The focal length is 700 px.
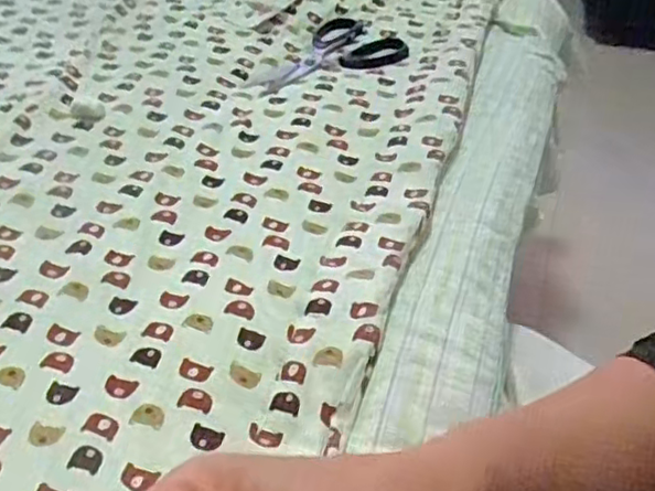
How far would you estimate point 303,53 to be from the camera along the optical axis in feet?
2.40

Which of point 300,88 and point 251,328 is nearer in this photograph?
point 251,328

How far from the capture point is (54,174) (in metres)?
0.54

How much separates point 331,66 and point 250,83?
8.7 centimetres

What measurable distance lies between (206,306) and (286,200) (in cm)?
12.7

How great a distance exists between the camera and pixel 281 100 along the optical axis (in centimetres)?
65.3

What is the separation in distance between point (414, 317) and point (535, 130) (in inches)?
12.37

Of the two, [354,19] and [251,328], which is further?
[354,19]

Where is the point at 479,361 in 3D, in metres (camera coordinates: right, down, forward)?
(0.096, 0.074, 0.443)

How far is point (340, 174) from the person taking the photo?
1.871ft

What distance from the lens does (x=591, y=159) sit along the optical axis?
5.501 ft

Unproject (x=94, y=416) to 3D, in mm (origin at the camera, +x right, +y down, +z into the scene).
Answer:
(-127, 93, 378)

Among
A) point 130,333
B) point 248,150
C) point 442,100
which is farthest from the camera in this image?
point 442,100

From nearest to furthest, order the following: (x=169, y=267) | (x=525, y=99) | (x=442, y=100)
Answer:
1. (x=169, y=267)
2. (x=442, y=100)
3. (x=525, y=99)

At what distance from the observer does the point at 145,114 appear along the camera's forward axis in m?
0.62

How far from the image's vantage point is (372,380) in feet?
1.34

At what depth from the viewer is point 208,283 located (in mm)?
462

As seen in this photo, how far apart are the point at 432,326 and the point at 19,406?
9.90 inches

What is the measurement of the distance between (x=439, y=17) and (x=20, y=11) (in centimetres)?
46.7

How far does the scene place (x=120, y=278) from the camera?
460mm

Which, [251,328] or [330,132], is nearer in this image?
[251,328]

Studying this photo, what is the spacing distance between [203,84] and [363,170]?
19.1 cm

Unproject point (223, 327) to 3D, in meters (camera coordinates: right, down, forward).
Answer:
(-0.064, 0.051, 0.432)
